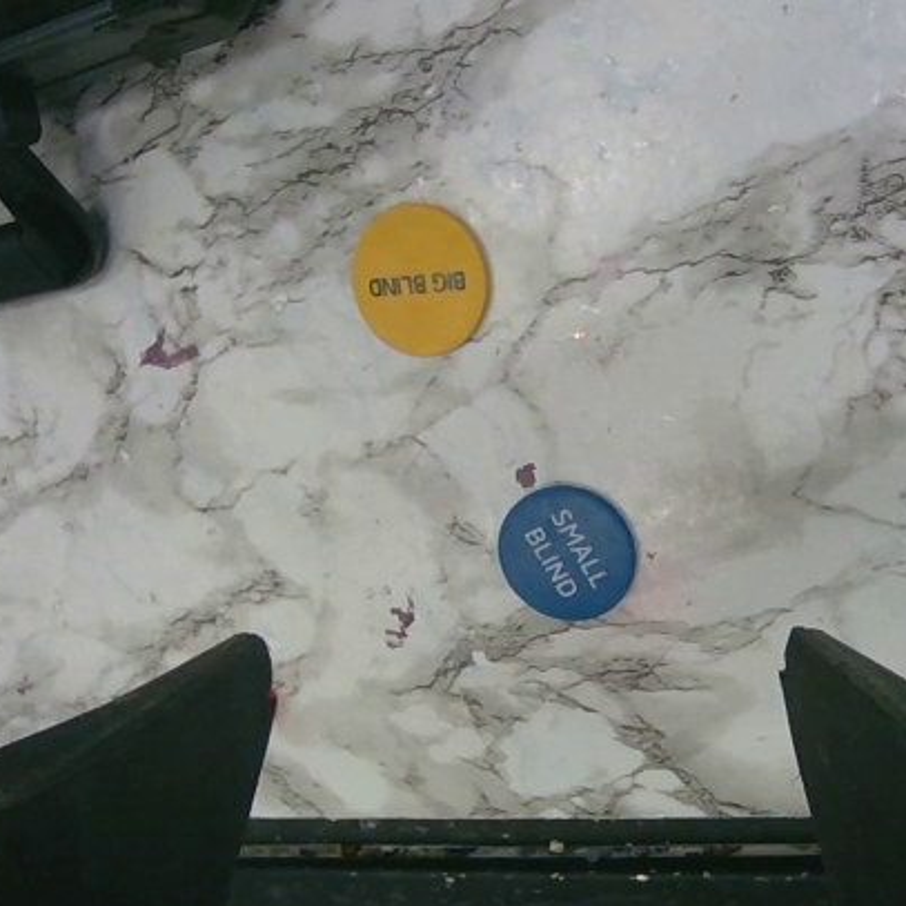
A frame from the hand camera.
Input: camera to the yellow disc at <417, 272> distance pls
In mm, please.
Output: Around 281 mm
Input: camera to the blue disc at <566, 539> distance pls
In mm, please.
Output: Around 299 mm
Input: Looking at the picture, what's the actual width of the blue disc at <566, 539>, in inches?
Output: Around 1.9 in
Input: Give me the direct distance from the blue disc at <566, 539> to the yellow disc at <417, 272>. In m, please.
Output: Around 0.100 m
